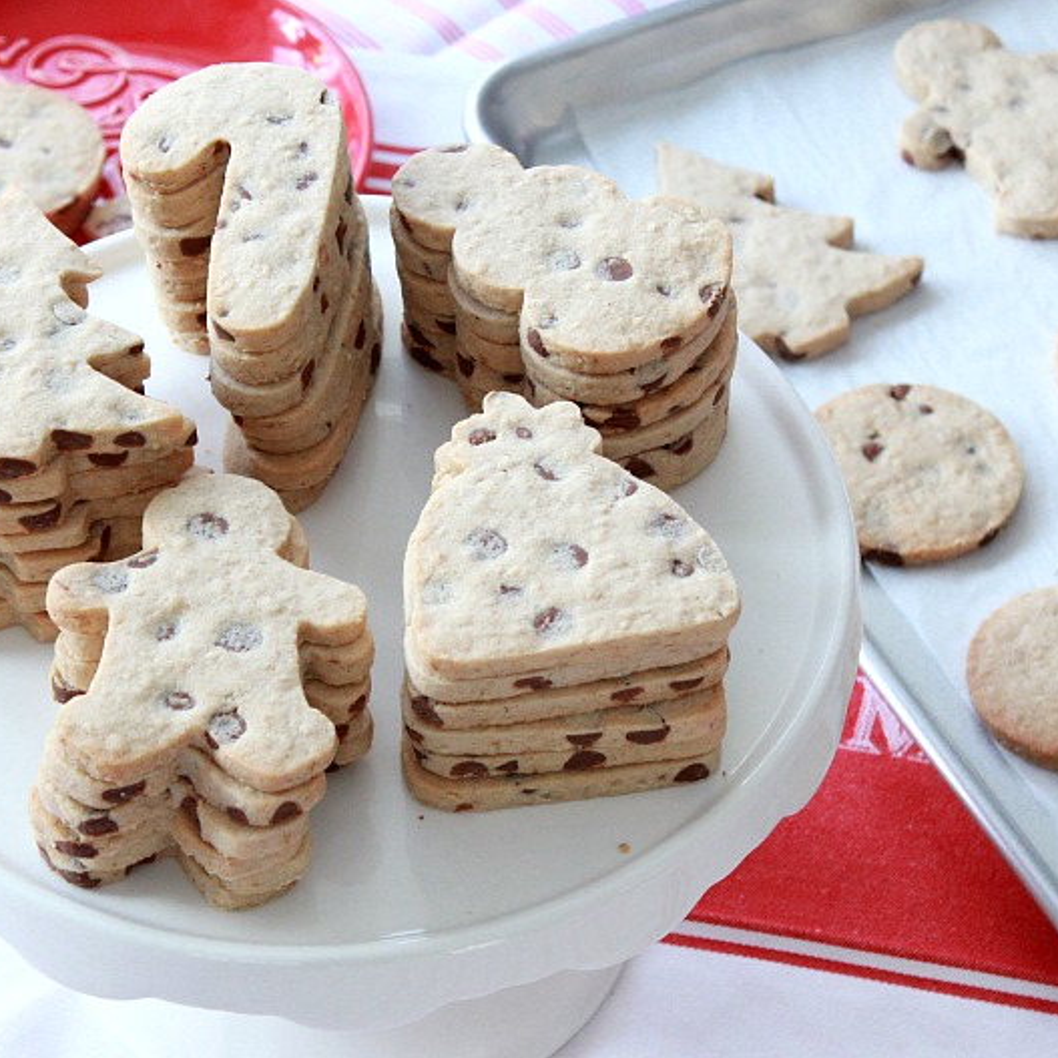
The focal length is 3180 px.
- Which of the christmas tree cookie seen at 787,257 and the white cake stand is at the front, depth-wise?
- the white cake stand
